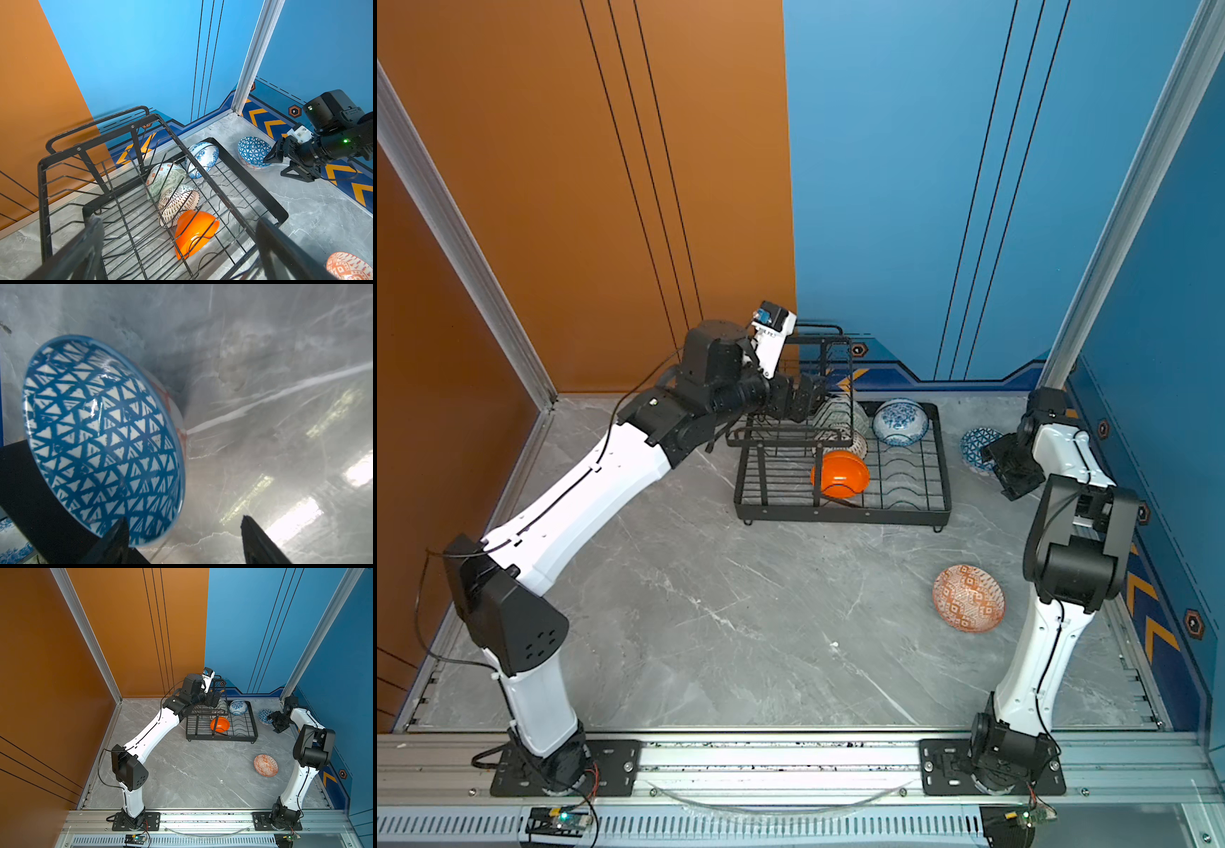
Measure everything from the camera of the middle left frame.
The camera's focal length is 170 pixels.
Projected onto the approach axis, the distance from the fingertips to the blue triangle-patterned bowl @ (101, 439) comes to 6 centimeters.
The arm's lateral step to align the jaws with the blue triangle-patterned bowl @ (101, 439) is 7 centimeters left.
